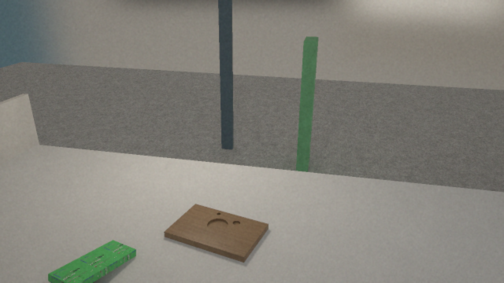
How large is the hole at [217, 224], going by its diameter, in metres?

0.050 m

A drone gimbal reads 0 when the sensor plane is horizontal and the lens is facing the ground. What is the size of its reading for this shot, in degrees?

67°

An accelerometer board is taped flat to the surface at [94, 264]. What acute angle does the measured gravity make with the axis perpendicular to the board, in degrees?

10°

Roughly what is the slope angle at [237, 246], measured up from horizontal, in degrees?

0°

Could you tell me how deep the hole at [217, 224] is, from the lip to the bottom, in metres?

0.007 m

